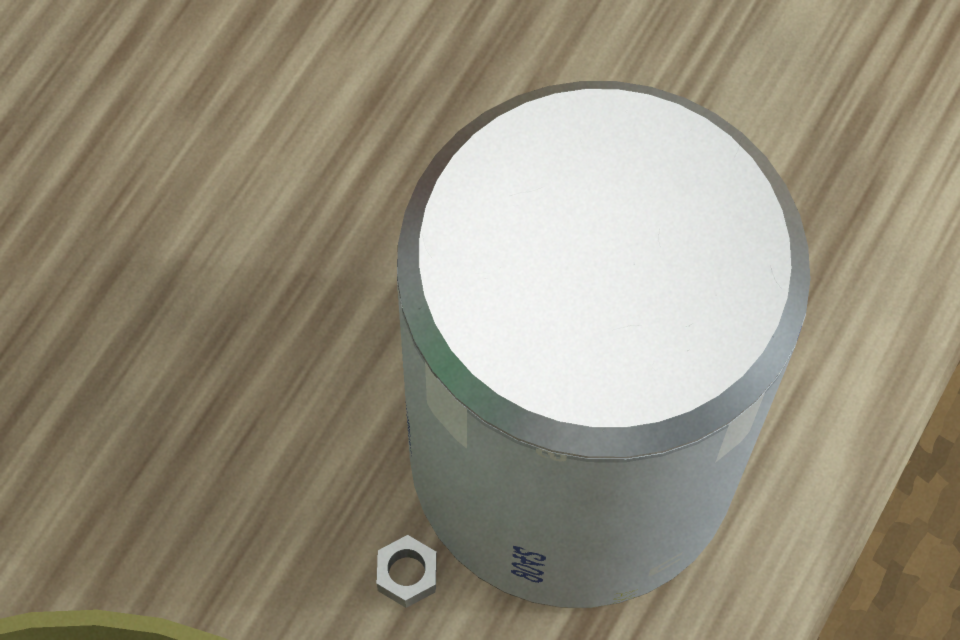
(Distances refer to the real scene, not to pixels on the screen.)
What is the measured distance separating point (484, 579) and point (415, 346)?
0.101 metres

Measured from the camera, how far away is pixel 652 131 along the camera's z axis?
1.193 ft

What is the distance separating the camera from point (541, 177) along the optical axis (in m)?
0.360

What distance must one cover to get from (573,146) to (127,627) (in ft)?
0.404

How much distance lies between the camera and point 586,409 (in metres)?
0.343

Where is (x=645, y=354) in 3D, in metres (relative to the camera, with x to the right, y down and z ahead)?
(0.029, 0.006, 0.347)

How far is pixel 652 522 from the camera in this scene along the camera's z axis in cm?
38.5

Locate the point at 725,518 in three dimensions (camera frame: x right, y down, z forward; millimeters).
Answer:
(55, 45, 450)

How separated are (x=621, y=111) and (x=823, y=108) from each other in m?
0.139

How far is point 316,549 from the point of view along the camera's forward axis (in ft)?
1.465

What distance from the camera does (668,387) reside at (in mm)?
344

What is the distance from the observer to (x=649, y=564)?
415mm

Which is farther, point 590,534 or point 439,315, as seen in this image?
point 590,534

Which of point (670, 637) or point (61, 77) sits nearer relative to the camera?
point (670, 637)

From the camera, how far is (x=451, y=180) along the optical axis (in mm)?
360

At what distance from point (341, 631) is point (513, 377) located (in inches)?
4.60

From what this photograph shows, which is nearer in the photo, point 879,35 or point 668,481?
point 668,481

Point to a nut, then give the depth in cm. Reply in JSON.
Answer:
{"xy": [406, 551], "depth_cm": 44.1}
